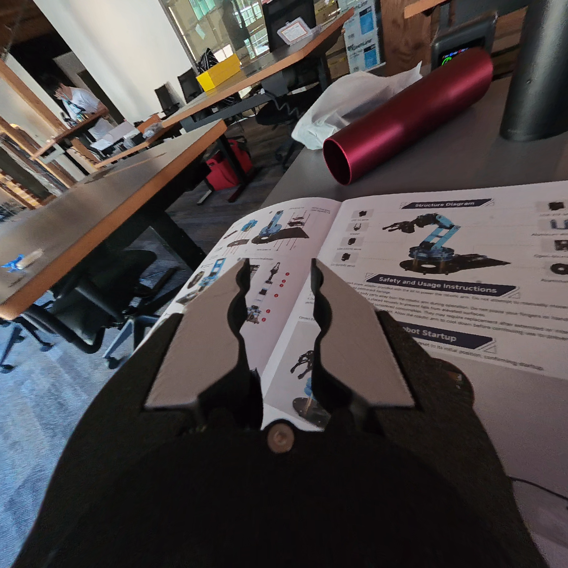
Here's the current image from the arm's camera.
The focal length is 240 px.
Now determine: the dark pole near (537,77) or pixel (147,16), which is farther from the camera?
pixel (147,16)

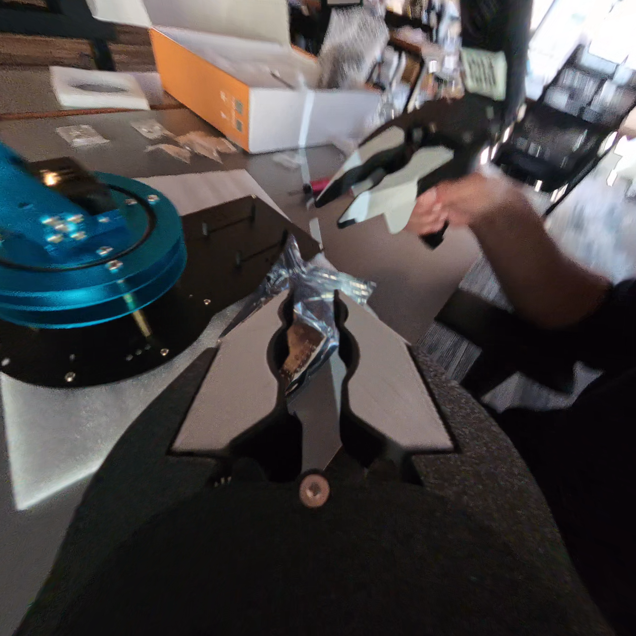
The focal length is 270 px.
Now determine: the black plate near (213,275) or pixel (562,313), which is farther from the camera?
pixel (562,313)

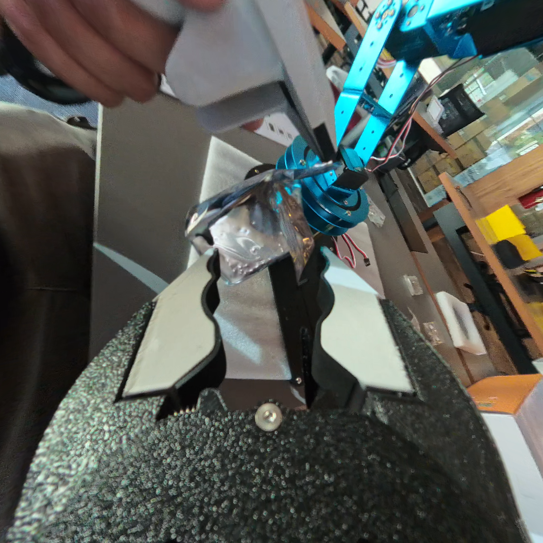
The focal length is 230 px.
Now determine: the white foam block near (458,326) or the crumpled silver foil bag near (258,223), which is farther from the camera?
white foam block

